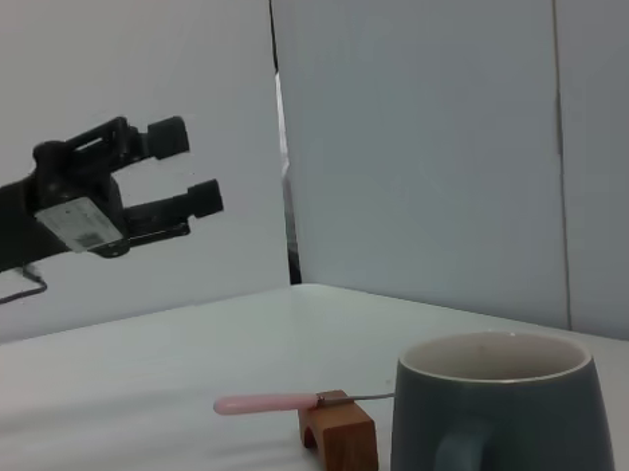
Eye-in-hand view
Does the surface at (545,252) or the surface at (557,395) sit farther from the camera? the surface at (545,252)
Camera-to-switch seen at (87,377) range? no switch in view
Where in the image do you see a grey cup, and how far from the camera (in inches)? (504,447), 12 inches
